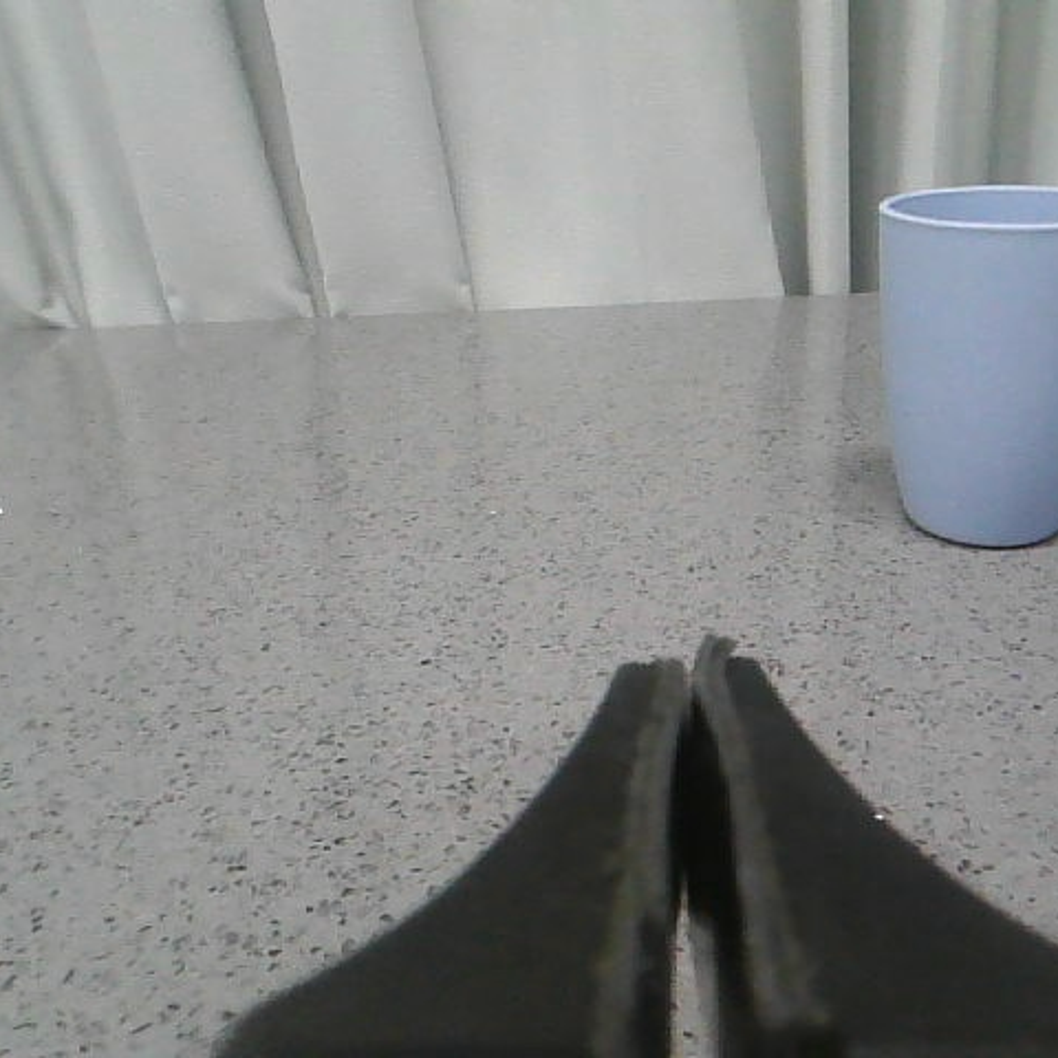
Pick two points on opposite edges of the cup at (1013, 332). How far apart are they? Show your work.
Physical size ≈ 12.0 cm
Edge pixels: (1013, 186), (1013, 545)
Apparent size = 545 - 186 = 359 px
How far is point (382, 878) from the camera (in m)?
0.22
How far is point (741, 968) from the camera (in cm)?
7.2
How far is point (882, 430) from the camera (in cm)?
45.5
